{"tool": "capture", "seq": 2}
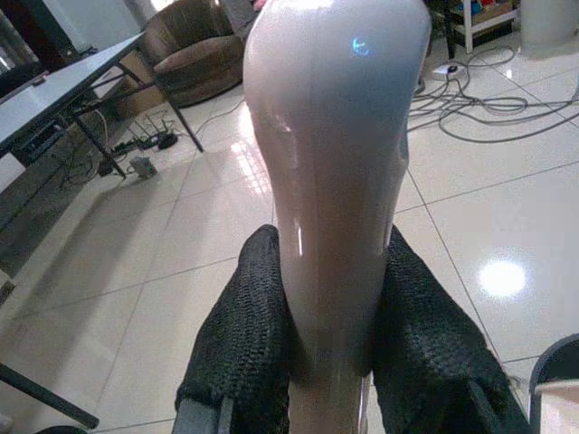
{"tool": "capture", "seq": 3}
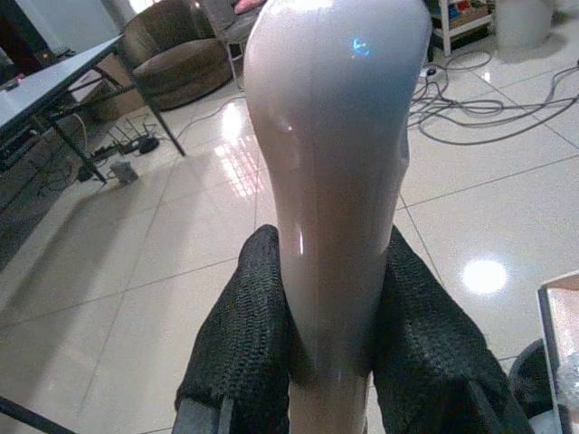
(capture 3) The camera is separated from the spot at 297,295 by 6.3cm.
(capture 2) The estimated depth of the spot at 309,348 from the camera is 6.7cm.
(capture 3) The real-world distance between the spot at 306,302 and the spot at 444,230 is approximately 92.3cm.
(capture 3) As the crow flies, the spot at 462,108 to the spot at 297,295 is 136.6cm.
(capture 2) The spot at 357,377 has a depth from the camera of 7.2cm.
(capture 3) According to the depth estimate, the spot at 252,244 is 6.9cm from the camera.
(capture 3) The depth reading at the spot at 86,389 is 93.5cm.
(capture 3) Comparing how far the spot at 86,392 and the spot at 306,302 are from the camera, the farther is the spot at 86,392.
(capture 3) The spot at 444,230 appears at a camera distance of 90.6cm.
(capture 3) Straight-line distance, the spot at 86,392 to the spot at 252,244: 109.0cm.
